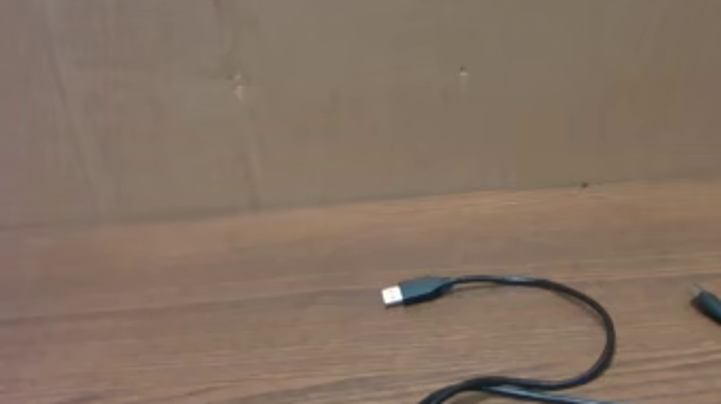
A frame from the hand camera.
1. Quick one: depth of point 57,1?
613 millimetres
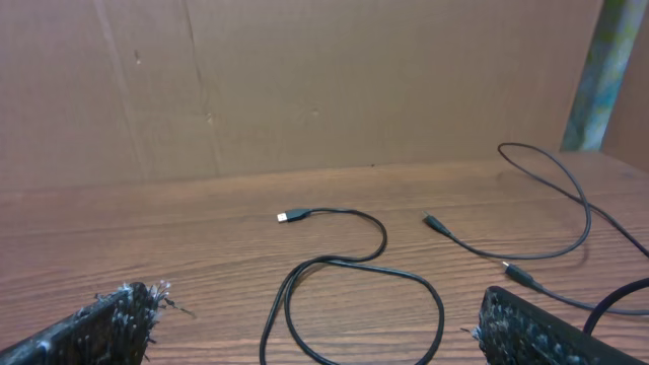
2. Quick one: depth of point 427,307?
316 millimetres
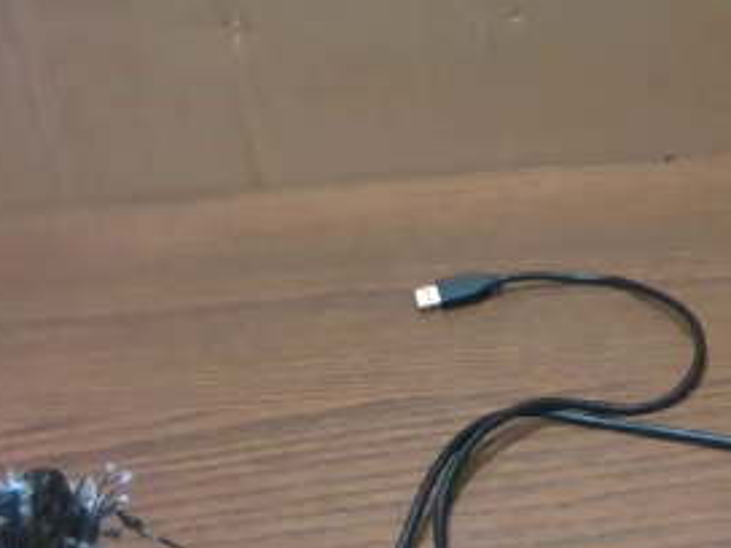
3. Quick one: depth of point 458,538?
337 millimetres
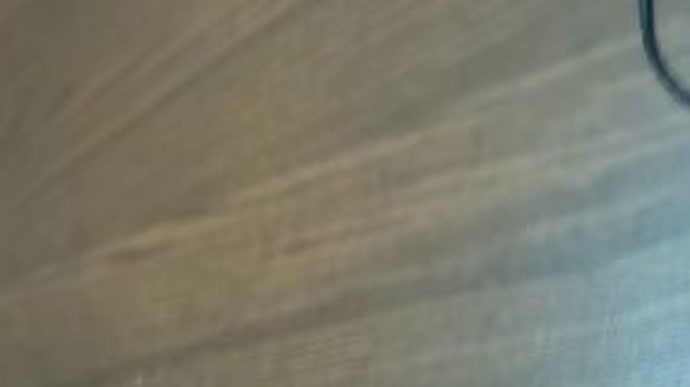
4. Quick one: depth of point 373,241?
368 millimetres
